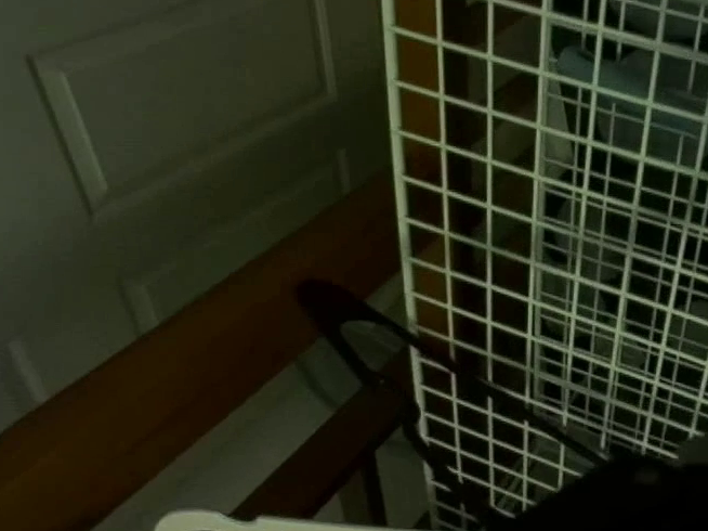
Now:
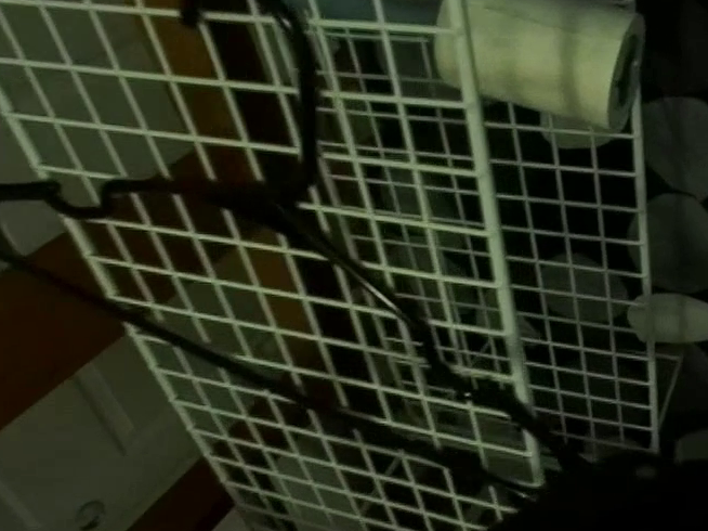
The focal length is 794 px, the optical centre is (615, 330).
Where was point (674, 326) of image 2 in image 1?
out of view
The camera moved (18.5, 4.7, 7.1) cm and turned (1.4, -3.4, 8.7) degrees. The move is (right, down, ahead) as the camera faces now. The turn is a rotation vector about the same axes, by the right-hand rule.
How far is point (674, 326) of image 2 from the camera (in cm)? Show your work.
Match in image 1: out of view, so can't triangulate
Depth by eye ≈ 79.2 cm
